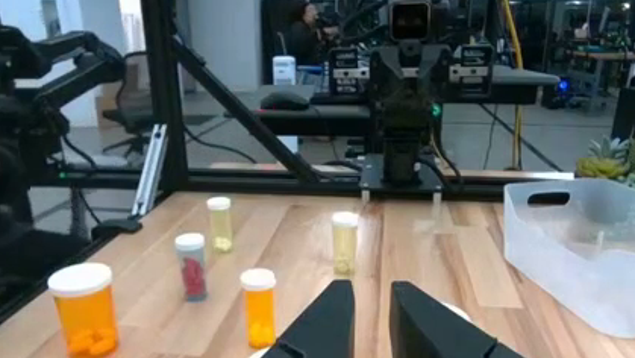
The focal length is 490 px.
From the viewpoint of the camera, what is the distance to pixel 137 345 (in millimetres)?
403

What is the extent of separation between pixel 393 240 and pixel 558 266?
20.3 centimetres

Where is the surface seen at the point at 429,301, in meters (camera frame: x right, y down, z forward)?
(0.021, 0.023, 0.092)

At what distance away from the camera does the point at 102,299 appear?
0.379 meters

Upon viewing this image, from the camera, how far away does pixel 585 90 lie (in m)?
4.341

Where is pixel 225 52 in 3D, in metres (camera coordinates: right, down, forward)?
(-0.861, -1.176, 4.734)

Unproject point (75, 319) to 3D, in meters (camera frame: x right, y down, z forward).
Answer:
(-0.184, 0.107, 0.371)

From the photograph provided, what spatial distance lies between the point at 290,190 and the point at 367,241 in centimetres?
21.9

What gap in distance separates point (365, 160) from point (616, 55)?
13.061 feet

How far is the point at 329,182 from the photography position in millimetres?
771

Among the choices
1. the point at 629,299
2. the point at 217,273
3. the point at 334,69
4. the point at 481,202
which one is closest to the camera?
the point at 629,299

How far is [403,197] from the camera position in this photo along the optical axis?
75.3cm

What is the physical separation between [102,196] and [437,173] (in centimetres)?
53.6

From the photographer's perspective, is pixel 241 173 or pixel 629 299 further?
pixel 241 173

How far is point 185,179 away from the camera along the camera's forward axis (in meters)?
0.801

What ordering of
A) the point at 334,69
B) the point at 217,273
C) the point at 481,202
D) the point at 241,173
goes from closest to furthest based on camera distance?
1. the point at 217,273
2. the point at 334,69
3. the point at 481,202
4. the point at 241,173

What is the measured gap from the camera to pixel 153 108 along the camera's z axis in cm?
76.6

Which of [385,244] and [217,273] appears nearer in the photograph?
[217,273]

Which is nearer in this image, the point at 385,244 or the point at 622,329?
the point at 622,329

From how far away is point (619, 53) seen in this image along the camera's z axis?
3965 mm

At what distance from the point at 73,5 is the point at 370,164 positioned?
471.1 cm

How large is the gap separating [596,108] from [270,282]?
4.743 metres

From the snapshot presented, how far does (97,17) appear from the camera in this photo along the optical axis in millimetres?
4803
